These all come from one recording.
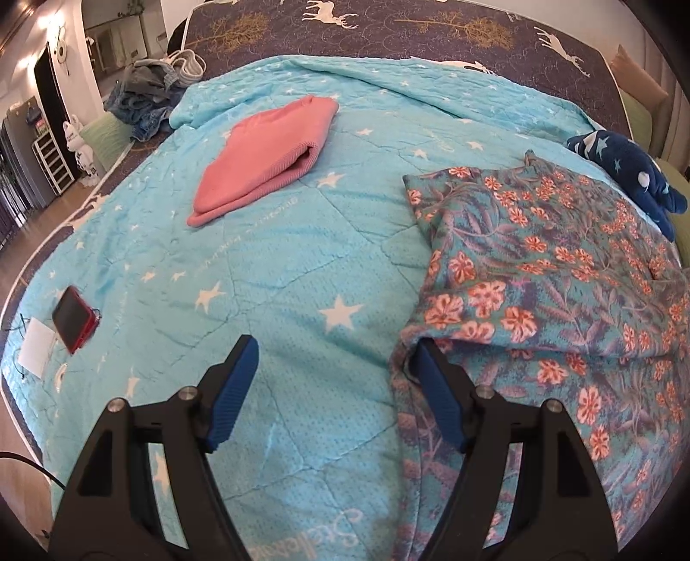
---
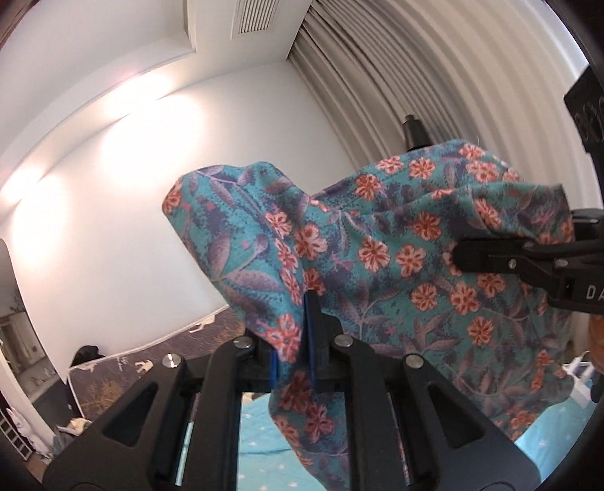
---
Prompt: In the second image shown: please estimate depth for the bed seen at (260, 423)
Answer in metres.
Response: 0.677 meters

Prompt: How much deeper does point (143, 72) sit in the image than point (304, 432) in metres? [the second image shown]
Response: 0.874 meters

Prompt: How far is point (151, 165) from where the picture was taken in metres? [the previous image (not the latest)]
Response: 0.549 meters

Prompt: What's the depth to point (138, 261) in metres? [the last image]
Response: 1.110 meters

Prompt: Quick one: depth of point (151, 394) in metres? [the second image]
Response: 0.049 meters

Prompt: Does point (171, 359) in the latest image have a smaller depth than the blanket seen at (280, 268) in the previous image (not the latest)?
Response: yes

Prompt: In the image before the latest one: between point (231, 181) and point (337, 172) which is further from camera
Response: point (231, 181)

